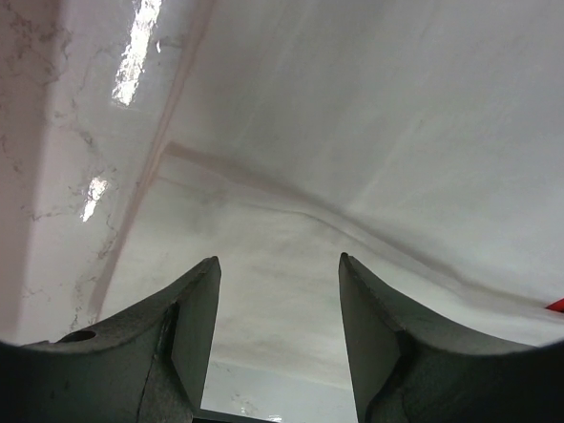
What depth would a depth sensor at the camera report for the point at (35,197)?
Options: 278 mm | 149 mm | 520 mm
149 mm
If I'm looking through this camera, how far away is the point at (69,344)?
Options: 65 mm | 37 mm
65 mm
How far from the point at (35,197) is the point at (69,344)?
Options: 210 mm | 409 mm | 56 mm | 108 mm
108 mm
From this vantage point, how far off is the point at (143,311)?
Options: 304 mm | 165 mm | 90 mm
90 mm
Quick sanity check: the point at (450,293) more than 150 mm out from the camera?
Options: No | Yes
Yes
What's the camera depth reading for the point at (538,409)?
Options: 108 mm | 179 mm | 65 mm | 39 mm
39 mm
How far does the point at (416,93) lie from the point of view of this shot?
Options: 128 mm | 66 mm
128 mm
Give the depth of the point at (477,18) relative to the camera.
Options: 114 mm | 70 mm
114 mm
